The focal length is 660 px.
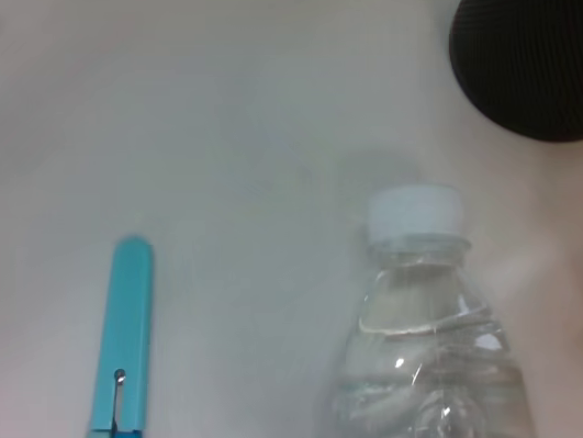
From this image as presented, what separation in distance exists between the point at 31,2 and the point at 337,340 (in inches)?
7.32

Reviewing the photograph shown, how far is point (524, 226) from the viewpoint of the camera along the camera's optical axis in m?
0.25

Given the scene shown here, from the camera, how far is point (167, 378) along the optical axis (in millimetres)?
235

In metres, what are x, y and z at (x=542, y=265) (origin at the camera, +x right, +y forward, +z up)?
(0.091, 0.244, -0.017)

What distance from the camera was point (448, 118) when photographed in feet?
0.85

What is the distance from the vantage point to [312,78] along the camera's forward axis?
265 mm

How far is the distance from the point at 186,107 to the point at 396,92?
0.08 m

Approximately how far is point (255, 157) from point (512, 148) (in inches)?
3.86

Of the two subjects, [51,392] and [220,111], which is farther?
[220,111]

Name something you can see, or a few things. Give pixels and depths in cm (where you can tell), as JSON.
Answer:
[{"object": "bottle", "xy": [430, 347]}, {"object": "scissors", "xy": [126, 338], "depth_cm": 23.4}]

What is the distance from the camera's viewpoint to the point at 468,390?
0.19 metres

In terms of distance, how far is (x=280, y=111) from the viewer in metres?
0.26

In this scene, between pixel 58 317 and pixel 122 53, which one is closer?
pixel 58 317

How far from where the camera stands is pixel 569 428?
0.23 meters

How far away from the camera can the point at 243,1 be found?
27.5 cm

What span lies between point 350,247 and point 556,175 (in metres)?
0.08

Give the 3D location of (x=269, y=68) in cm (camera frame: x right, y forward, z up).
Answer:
(-0.9, 26.7, 6.0)
